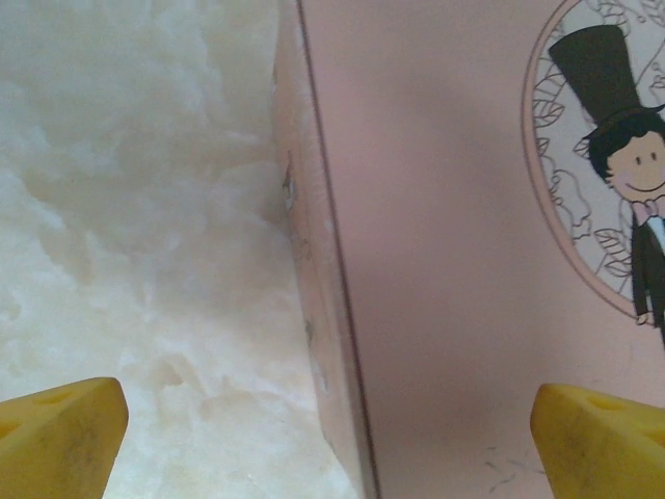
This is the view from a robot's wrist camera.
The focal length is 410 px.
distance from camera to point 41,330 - 16.2 cm
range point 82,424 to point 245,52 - 16.9 cm
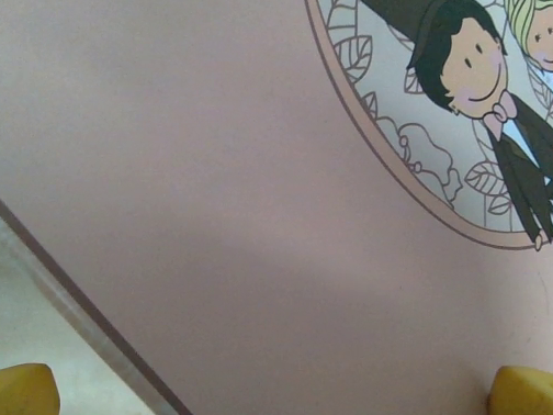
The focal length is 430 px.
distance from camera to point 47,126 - 7.6 cm
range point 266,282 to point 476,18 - 9.6 cm
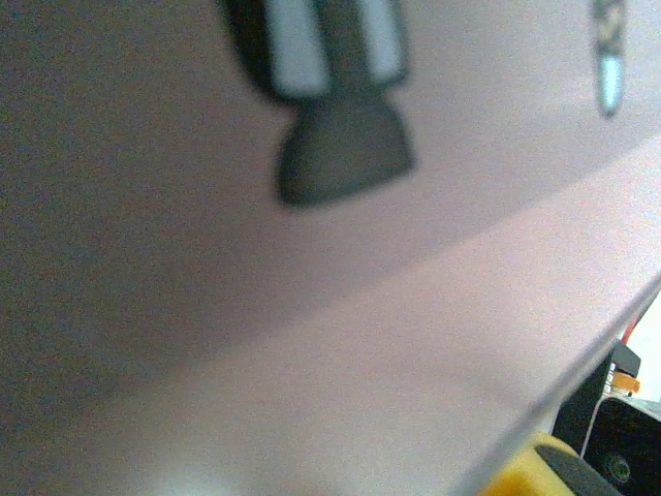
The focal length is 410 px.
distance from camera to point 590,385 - 24.6 cm
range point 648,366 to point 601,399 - 16.9 cm
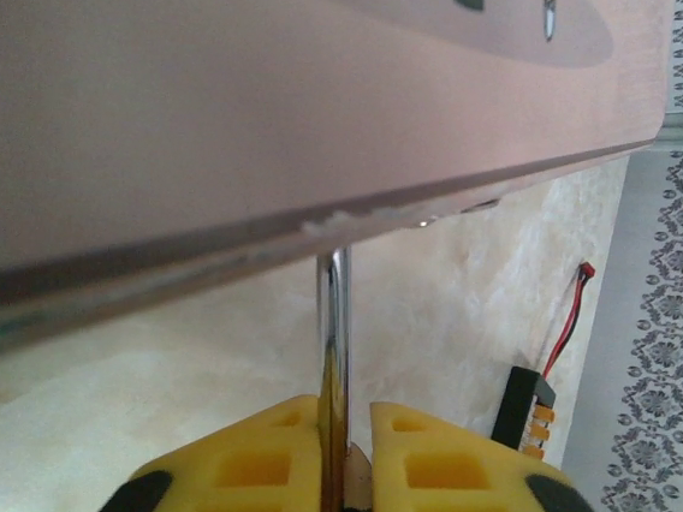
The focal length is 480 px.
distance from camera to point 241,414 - 14.4 cm
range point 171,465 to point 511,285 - 28.4 cm
